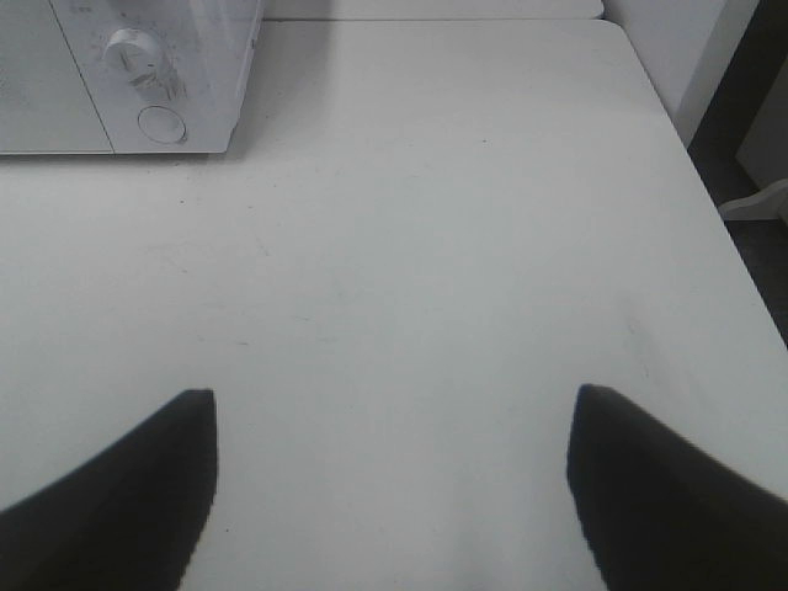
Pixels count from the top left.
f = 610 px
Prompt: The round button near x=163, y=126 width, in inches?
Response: around 1.3 in

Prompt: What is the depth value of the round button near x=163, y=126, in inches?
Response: around 19.1 in

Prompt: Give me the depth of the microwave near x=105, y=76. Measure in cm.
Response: around 45.0 cm

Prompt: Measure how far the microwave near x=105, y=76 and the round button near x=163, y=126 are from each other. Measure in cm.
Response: around 5.3 cm

